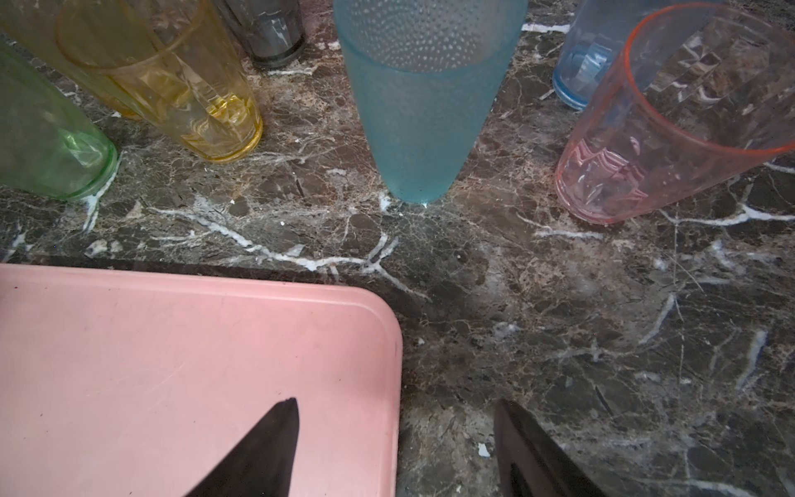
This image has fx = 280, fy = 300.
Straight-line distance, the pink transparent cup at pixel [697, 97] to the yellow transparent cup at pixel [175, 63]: 11.7 inches.
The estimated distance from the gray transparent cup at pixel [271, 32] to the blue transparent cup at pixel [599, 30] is 10.0 inches.
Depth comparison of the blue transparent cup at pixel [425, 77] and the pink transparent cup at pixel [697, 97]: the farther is the pink transparent cup.
